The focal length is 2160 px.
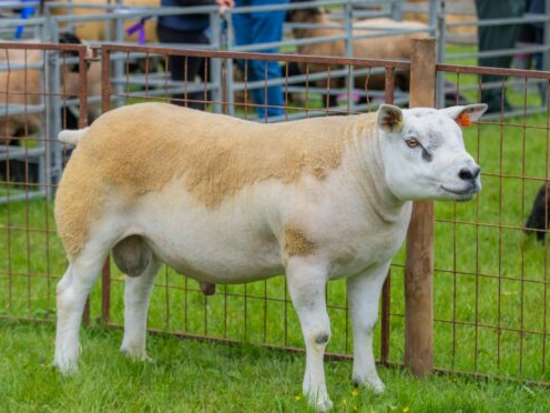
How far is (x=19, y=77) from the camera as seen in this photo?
1789 centimetres

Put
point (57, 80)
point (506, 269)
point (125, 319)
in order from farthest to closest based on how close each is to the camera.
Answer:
1. point (57, 80)
2. point (506, 269)
3. point (125, 319)

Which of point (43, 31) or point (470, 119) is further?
point (43, 31)

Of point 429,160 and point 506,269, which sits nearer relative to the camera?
point 429,160

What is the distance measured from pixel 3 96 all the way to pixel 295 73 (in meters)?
7.76

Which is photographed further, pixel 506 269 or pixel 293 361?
pixel 506 269

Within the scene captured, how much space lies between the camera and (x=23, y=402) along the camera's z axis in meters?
9.10

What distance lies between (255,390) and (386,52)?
14.9 m

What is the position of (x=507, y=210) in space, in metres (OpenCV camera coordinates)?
(1.73, 0.03, 16.09)

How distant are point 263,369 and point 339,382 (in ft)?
1.68

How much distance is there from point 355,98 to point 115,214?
14.6 metres

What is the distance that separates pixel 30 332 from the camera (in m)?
11.2

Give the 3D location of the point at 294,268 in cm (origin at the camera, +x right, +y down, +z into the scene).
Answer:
(8, 25, 866)

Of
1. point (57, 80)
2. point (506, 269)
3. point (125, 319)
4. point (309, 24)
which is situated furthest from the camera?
point (309, 24)

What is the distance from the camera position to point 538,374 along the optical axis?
32.4ft

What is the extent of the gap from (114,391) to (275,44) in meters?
9.79

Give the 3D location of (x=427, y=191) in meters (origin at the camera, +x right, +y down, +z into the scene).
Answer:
(0.58, -0.06, 8.20)

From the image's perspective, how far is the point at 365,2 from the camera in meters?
22.5

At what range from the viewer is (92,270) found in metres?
9.74

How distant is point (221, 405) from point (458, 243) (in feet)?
18.1

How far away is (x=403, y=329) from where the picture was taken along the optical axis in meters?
11.3

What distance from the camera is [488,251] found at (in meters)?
14.2

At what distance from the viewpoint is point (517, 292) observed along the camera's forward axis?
12605 mm
